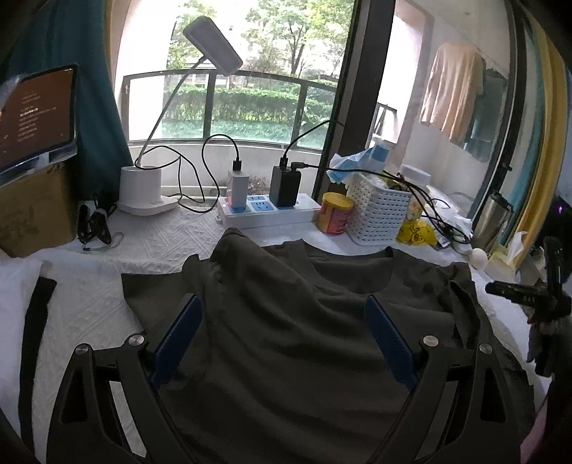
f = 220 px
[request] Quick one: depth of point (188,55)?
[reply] 114.1cm
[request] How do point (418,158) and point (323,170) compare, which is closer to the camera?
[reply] point (323,170)
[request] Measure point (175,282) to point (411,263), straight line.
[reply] 34.6cm
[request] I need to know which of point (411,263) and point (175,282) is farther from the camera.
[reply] point (411,263)
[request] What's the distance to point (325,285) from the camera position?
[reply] 26.5cm
